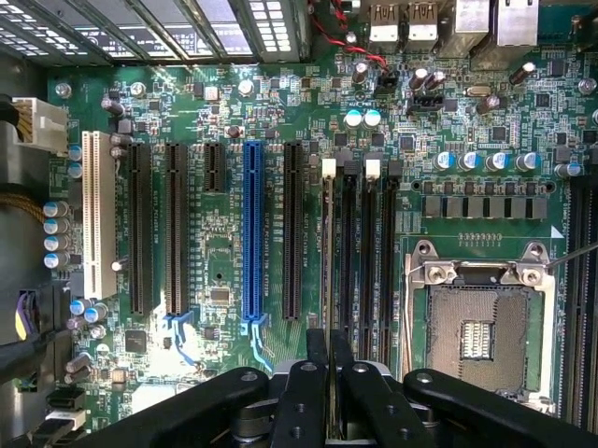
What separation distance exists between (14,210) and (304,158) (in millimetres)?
152

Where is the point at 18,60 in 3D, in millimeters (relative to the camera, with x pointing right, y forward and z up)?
(-143, 186, 86)

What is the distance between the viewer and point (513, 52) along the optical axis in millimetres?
162

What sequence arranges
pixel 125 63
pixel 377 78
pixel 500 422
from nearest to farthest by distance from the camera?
pixel 500 422 → pixel 377 78 → pixel 125 63

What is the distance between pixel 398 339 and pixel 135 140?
17.5 centimetres

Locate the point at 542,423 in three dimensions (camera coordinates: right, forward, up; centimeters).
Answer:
(5.3, 7.9, -4.3)

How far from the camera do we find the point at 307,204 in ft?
0.63

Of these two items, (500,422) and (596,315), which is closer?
(500,422)

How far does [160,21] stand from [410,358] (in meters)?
0.20

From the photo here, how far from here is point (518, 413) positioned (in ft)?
0.27

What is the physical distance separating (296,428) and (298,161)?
0.13 metres

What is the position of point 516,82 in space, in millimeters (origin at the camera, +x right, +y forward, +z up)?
(108, 180, 72)

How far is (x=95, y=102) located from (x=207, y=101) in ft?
0.20

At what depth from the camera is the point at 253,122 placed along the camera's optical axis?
0.19m

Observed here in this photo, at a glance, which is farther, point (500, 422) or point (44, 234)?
point (44, 234)

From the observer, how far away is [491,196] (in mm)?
182

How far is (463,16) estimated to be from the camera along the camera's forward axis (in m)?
0.16

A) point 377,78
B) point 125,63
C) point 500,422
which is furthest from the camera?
point 125,63

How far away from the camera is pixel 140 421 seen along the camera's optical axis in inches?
3.11

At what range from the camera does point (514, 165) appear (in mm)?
185

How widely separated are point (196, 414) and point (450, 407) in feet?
0.20

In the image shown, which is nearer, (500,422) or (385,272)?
(500,422)

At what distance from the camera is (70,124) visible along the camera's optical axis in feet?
0.65
